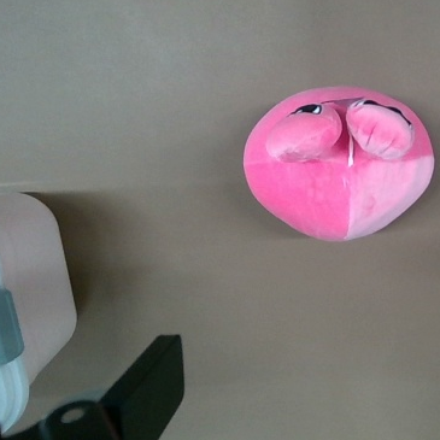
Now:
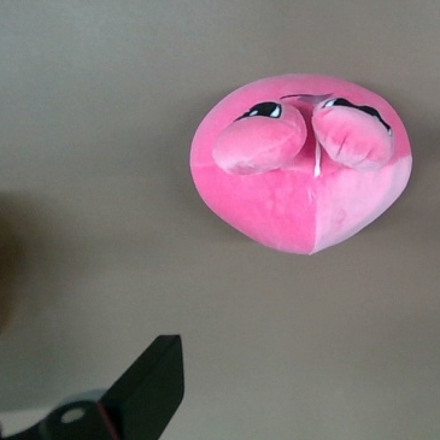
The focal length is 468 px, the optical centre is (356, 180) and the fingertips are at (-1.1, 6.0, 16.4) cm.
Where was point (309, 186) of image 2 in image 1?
[343, 174]
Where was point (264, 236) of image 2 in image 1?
[305, 223]
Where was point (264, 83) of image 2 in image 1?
[307, 93]
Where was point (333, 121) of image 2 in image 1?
[363, 115]
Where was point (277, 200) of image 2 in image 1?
[317, 188]
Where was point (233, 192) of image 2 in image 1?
[280, 183]
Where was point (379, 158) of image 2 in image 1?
[401, 146]
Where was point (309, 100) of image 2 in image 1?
[344, 104]
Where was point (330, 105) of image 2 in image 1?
[361, 104]
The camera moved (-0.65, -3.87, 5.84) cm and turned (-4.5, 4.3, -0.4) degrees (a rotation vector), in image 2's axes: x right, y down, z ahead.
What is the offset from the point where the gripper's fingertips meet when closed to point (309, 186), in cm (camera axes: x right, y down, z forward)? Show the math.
Match in image 1: (343, 174)
Lens distortion: small
Corrected for the turn = (343, 174) rotated by (4.5, -4.3, 0.4) degrees = (308, 137)
Parallax in y = 137 - 186 = -49 px
Pixels from centre = 137 - 180 = -43 px
Depth = (focal length * move down - pixels from centre * move ahead) / parallax = (468 * (-3.87) - (-43) * 5.84) / (-49) = (-1811.16 - (-251.12)) / (-49) = -1560.04 / (-49) = 31.8 cm
Right of the camera = (x - centre x) * depth / focal length = (309 - 356) * 31.8 / 468 = -3.2 cm
Down from the camera = (y - centre y) * depth / focal length = (186 - 180) * 31.8 / 468 = 0.4 cm
Offset = (right, down, depth) - fingertips = (-3.2, 0.4, 31.8) - (-1.1, 6.0, 16.4) = (-2.1, -5.6, 15.4) cm
Would closing now pinch that exact spot? no
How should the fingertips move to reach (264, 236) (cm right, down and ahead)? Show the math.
Match in image 1: (305, 223)
Lens distortion: small
Corrected for the turn = (305, 223) rotated by (4.5, -4.3, 0.4) degrees = (269, 186)
Parallax in y = 186 - 236 = -50 px
Pixels from centre = 186 - 180 = 6 px
Depth = (focal length * move down - pixels from centre * move ahead) / parallax = (468 * (-3.87) - 6 * 5.84) / (-50) = (-1811.16 - 35.04) / (-50) = -1846.2 / (-50) = 36.9 cm
Right of the camera = (x - centre x) * depth / focal length = (264 - 356) * 36.9 / 468 = -7.3 cm
Down from the camera = (y - centre y) * depth / focal length = (236 - 180) * 36.9 / 468 = 4.4 cm
Offset = (right, down, depth) - fingertips = (-7.3, 4.4, 36.9) - (-1.1, 6.0, 16.4) = (-6.2, -1.6, 20.5) cm
Would closing now pinch that exact spot? no
